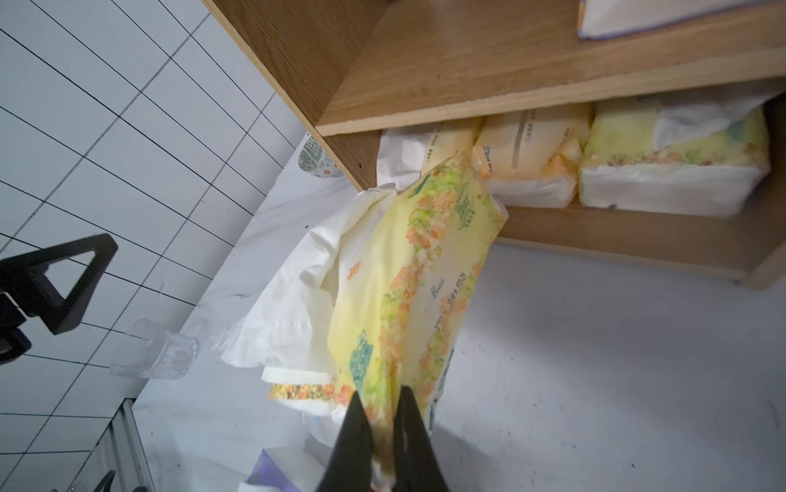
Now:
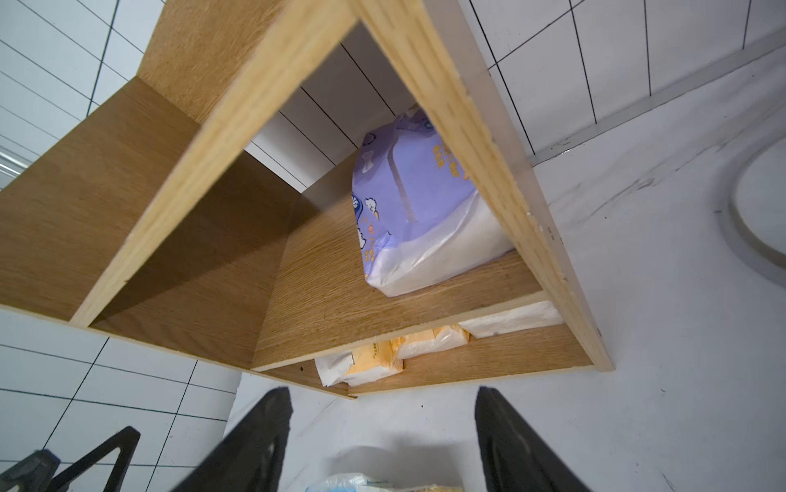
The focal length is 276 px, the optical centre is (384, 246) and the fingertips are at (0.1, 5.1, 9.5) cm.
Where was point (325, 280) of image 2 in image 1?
[447, 40]
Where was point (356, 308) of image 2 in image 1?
[498, 64]
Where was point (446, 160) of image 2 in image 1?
out of view
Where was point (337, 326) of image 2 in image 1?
[459, 84]
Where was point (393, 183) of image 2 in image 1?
out of view
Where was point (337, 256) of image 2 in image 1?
[474, 14]
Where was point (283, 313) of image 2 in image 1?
[371, 76]
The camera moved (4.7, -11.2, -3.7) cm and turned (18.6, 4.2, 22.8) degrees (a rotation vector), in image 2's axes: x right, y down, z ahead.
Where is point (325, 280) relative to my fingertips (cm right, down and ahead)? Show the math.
In image 1: (447, 40)
Lens distortion: small, but non-square pixels can throw off triangulation
Estimated depth ~ 29.4 cm
Right of the camera ~ -6.2 cm
Down from the camera ~ 3.4 cm
Offset = (right, down, depth) - fingertips = (-6.2, 3.4, 29.4) - (0.1, 5.1, 9.5) = (-6.3, -1.7, 19.9) cm
If I closed now, would that point be between the fingertips? no
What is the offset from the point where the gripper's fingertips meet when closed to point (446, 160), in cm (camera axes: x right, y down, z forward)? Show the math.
In image 1: out of view, so can't triangulate
Estimated depth ~ 16.1 cm
Right of the camera ~ 3.6 cm
Down from the camera ~ -4.7 cm
Offset = (right, down, depth) - fingertips = (3.6, -4.7, 16.1) - (0.1, 5.1, 9.5) = (3.5, -9.8, 6.6) cm
If I closed now, would that point be between the fingertips? no
